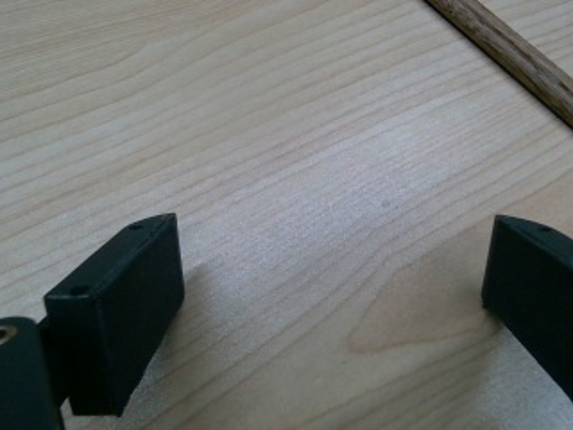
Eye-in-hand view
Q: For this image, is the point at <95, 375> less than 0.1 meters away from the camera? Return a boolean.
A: True
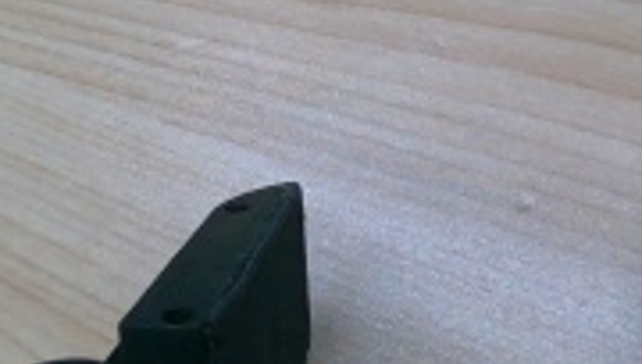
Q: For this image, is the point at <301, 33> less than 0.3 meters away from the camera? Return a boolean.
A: True
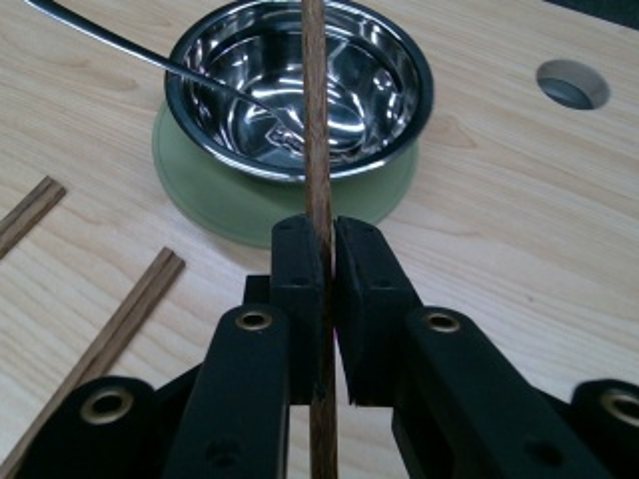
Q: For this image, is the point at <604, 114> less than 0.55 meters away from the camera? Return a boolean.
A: True
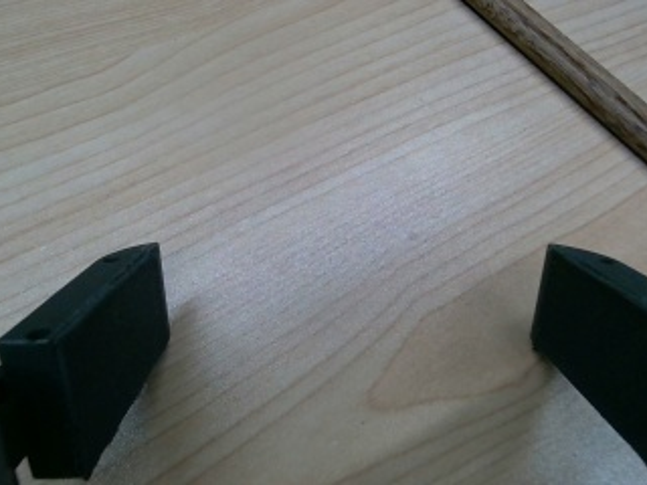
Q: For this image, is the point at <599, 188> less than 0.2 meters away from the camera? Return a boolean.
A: True
